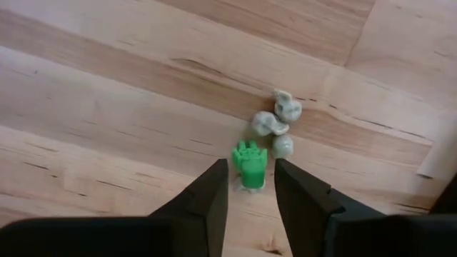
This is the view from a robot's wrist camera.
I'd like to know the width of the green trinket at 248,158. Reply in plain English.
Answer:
I'd estimate 1.8 centimeters.
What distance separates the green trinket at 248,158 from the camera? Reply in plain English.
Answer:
Somewhere near 11.4 centimeters.
